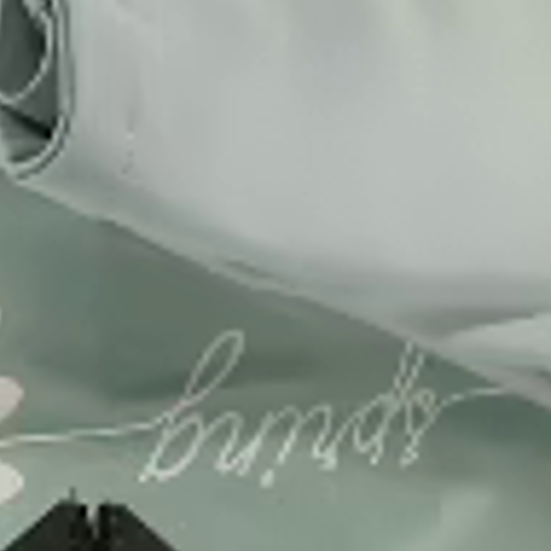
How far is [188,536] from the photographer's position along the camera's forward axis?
346 millimetres

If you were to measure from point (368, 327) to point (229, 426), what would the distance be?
0.164ft

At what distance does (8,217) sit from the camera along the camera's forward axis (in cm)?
30.9

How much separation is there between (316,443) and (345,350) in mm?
26

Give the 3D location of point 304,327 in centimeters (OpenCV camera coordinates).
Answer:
(0.7, 1.4, 36.3)

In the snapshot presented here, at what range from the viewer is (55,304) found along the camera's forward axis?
12.54 inches

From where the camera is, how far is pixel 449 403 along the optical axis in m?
0.40

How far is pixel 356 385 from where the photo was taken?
1.232 ft

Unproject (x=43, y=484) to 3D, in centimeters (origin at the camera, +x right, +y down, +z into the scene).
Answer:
(-5.4, 4.9, 32.0)

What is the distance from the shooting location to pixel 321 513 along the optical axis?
1.223 feet

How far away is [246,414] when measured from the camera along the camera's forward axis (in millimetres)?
354

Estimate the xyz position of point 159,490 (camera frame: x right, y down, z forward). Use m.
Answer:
(-0.028, 0.053, 0.340)

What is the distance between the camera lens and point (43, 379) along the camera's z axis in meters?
0.32

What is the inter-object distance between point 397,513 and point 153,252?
0.361ft

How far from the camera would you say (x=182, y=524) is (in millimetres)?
345

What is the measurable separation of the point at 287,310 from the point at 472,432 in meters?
0.08
